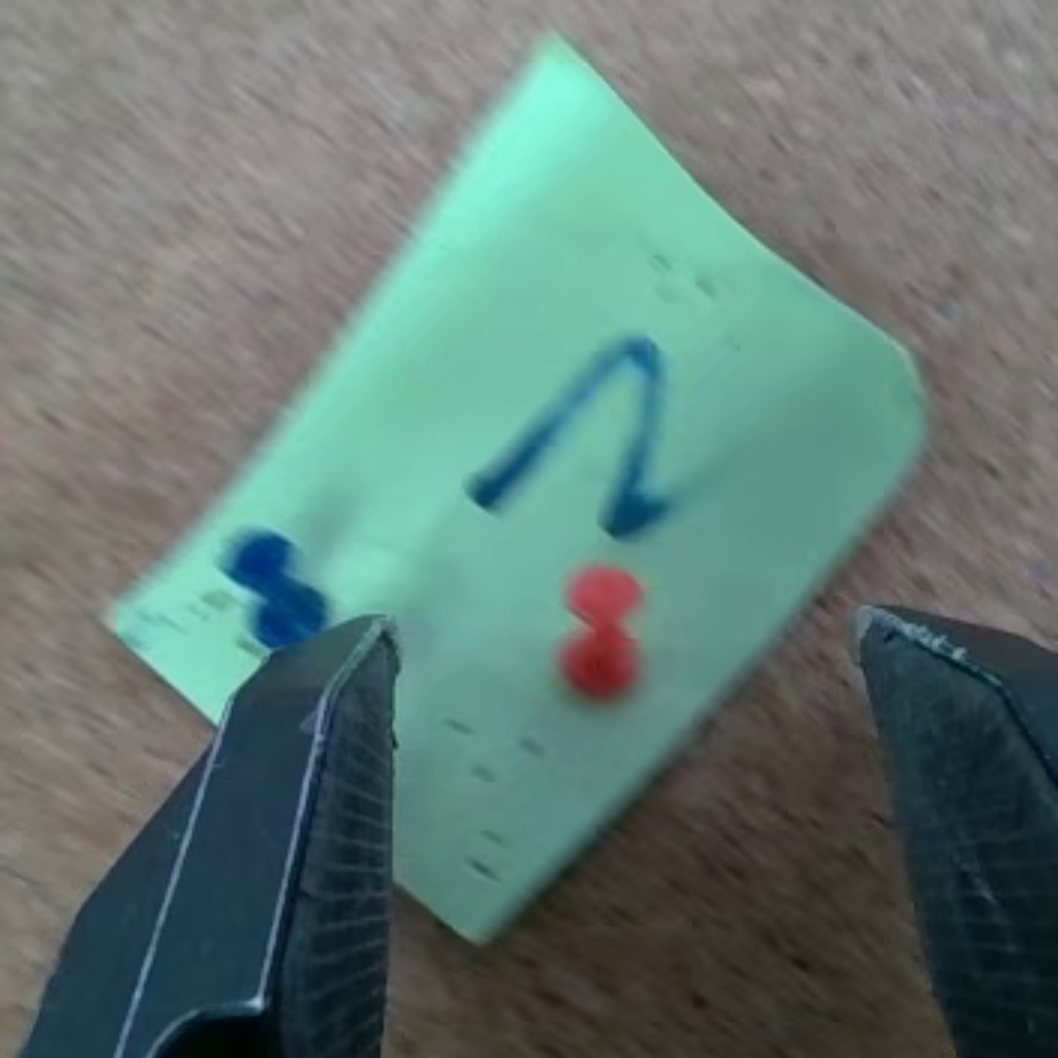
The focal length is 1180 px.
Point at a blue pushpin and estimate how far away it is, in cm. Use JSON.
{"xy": [271, 579], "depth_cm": 11.4}
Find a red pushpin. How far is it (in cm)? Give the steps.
Pixel: (594, 630)
Opposite edges: (597, 700), (603, 568)
Size in pixels = sqrt((603 - 597)^2 + (700 - 568)^2) = 132 px
Physical size ≈ 1.3 cm
Depth = focal length * physical size / size in pixels = 1180 * 1.3 / 132 = 11.6 cm
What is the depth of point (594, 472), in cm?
11.6
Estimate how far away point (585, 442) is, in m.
0.118
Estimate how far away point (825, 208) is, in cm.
13.0
